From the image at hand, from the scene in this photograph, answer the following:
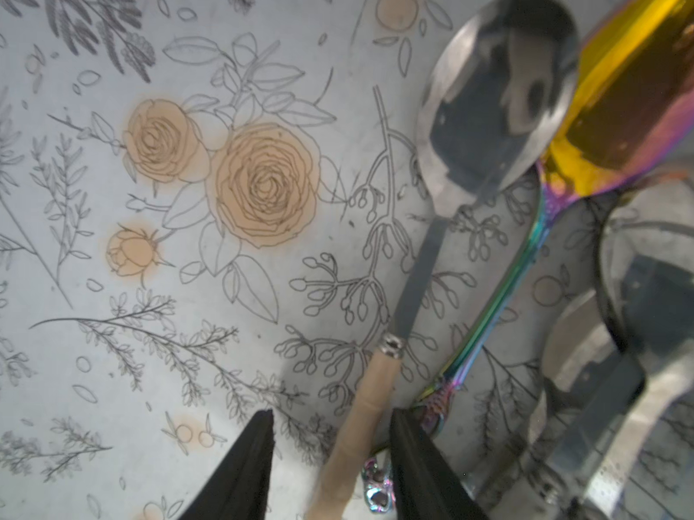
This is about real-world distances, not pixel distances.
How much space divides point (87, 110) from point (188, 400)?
106 mm

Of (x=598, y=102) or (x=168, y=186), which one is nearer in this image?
(x=598, y=102)

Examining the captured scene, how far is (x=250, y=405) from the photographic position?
0.345 ft

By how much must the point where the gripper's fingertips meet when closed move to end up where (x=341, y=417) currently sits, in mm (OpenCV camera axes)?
(2, 1, 8)

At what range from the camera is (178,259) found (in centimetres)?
10.2

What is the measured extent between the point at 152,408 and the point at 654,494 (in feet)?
0.566

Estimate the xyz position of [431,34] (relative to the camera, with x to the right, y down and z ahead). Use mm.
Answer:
(25, -64, 90)

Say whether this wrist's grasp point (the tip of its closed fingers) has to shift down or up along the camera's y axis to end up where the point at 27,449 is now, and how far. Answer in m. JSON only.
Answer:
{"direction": "down", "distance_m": 0.023}

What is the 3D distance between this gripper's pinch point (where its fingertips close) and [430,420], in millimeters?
32

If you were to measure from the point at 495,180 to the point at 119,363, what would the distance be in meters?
0.143

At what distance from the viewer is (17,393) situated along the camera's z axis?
11.3cm

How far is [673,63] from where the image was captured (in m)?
0.070

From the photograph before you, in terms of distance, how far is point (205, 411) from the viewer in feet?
0.350

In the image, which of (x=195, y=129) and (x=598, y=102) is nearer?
(x=598, y=102)

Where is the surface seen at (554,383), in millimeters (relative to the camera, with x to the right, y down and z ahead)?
(62, 34, 90)

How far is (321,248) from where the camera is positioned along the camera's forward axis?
9.8 centimetres

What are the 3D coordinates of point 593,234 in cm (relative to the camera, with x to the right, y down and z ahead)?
(7.4, -0.7, 9.1)

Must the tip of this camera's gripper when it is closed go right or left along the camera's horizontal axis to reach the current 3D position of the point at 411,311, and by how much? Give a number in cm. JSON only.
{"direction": "right", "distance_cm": 2.5}

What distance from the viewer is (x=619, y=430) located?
0.080 metres

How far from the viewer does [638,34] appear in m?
0.071

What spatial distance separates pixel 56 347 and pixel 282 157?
114 millimetres

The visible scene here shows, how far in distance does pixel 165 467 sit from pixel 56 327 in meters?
0.067

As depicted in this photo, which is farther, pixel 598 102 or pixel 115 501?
pixel 115 501

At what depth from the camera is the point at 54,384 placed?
111mm
